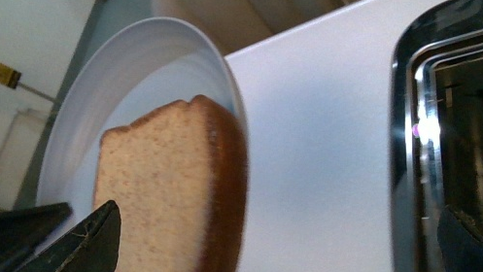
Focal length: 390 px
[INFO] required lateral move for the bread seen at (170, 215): left
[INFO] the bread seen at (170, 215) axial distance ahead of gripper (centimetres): 6.3
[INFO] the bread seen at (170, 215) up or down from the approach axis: down
